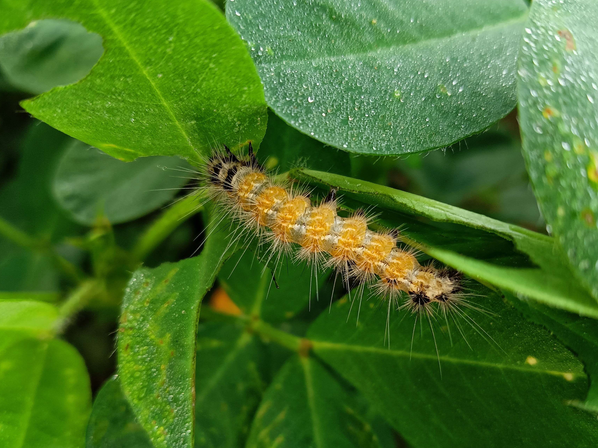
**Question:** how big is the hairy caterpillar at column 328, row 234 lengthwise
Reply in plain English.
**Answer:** Probably 0.038 metres.

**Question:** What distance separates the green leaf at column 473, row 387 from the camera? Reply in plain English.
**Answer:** 0.068 metres or so.

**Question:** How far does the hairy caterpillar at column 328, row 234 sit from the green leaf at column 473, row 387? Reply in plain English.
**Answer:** Close to 0.028 metres.

